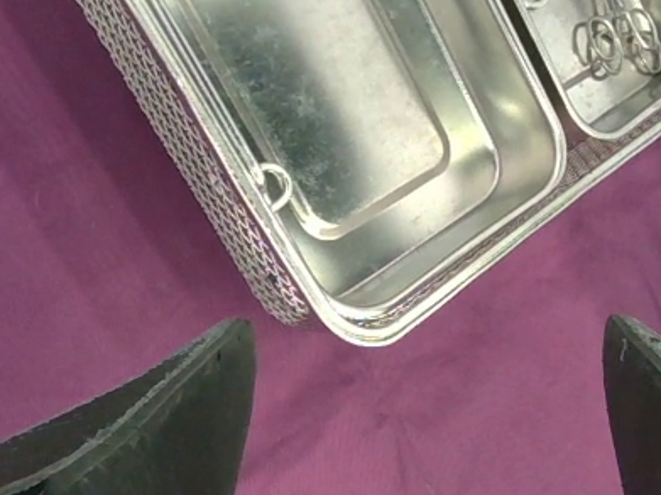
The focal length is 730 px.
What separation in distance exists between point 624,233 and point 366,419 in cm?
20.6

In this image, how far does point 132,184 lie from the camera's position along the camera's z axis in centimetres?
30.8

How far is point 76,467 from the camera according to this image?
82 mm

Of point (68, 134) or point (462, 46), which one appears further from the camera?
point (462, 46)

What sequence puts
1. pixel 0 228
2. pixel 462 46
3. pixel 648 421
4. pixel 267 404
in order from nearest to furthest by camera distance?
pixel 648 421, pixel 0 228, pixel 267 404, pixel 462 46

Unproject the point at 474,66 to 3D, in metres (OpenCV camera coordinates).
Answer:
(0.075, -0.094, 0.372)

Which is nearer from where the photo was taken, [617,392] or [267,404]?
[617,392]

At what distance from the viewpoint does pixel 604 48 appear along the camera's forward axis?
0.43m

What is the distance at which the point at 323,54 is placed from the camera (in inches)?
13.62

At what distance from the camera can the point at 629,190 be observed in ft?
1.43

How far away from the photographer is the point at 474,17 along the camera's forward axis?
0.35 metres

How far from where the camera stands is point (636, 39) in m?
0.44

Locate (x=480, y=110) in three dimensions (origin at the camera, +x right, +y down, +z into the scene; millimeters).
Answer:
(80, -73, 380)

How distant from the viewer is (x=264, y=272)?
28.9cm

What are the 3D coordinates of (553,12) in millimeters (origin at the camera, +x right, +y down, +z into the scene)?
(132, -140, 417)

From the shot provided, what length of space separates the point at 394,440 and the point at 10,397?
16.2 centimetres

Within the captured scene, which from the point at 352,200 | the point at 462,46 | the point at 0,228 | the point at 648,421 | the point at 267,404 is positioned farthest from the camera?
the point at 462,46

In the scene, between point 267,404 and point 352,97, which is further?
point 352,97

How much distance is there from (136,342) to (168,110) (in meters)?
0.09

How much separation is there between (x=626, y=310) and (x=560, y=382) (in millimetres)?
70

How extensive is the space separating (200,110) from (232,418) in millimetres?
143

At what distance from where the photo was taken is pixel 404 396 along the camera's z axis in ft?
1.15
